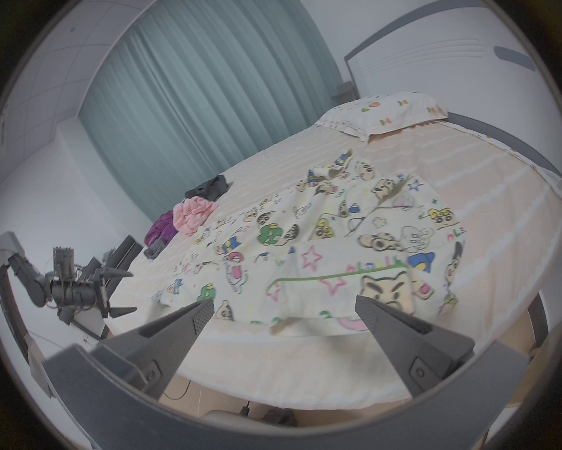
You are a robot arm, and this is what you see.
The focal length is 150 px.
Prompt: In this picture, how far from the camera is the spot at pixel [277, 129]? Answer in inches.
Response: 55.1 in

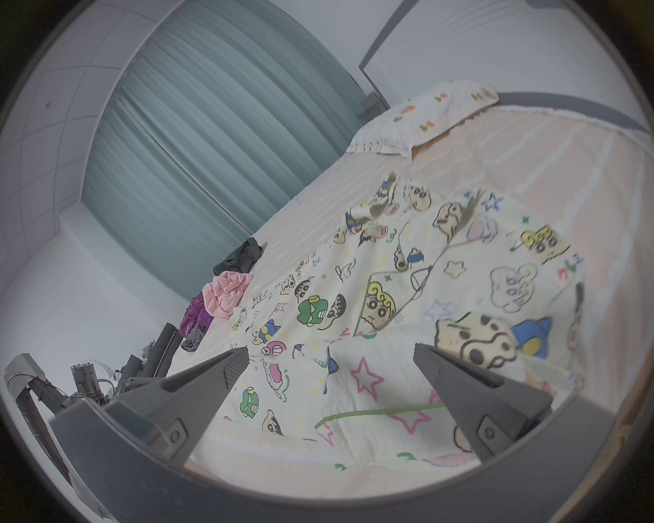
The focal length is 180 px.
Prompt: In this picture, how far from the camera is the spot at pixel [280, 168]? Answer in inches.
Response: 55.5 in

